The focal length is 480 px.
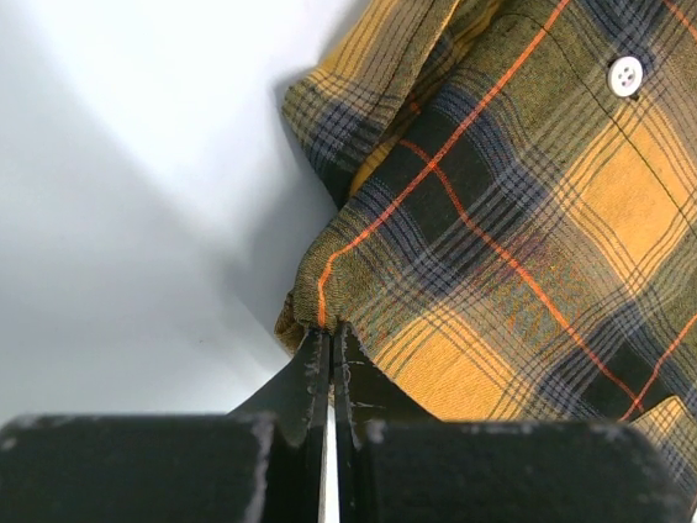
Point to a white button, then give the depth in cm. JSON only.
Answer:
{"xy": [624, 74], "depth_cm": 18.4}

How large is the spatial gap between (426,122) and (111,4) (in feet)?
0.308

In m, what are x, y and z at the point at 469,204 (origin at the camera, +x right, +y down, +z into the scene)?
(0.040, -0.020, 0.167)

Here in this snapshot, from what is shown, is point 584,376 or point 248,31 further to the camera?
point 584,376

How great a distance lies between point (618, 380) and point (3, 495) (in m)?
0.243

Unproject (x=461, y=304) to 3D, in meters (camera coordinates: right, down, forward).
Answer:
(0.039, 0.015, 0.175)

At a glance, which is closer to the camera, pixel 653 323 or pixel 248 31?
pixel 248 31

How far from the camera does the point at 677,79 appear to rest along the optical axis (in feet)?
0.645

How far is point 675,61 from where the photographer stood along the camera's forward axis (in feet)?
0.634

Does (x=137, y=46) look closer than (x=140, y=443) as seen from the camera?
No

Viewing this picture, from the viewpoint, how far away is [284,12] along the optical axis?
5.80 inches

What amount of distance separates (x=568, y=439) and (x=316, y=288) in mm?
113

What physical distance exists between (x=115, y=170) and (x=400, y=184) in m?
0.083

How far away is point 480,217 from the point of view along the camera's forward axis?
17.0 cm

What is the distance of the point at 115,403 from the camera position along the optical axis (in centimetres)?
14.0

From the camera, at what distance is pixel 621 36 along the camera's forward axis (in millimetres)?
180

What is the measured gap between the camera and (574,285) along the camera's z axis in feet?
0.649

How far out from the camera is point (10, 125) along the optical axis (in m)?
0.116
